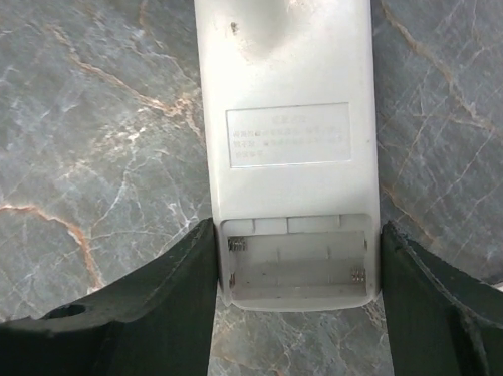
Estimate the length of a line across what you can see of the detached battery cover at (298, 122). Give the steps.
Actual span ≈ 5.3 cm
Endpoints: (205, 128), (374, 119)
Apparent span = √((374 − 205)² + (128 − 119)²) = 169 px
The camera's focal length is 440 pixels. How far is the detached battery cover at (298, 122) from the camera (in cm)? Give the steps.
Distance = focal length × actual span / apparent span = 440 × 5.3 / 169 = 13.8 cm
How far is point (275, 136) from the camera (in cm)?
13.5
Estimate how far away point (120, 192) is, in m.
0.173
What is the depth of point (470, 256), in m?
0.178
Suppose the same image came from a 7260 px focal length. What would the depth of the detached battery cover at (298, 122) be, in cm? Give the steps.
Distance = focal length × actual span / apparent span = 7260 × 5.3 / 169 = 227.7 cm
